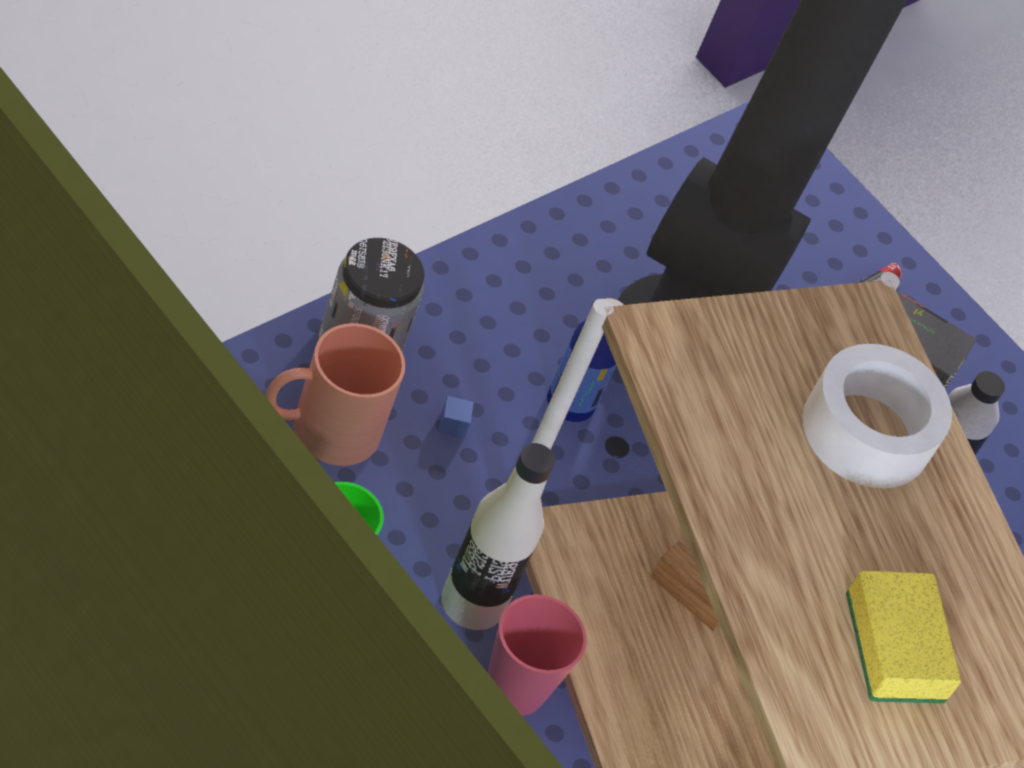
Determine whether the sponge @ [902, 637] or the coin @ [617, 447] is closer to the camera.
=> sponge
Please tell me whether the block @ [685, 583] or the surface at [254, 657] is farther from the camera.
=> block @ [685, 583]
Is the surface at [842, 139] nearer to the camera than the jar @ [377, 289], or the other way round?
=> jar @ [377, 289]
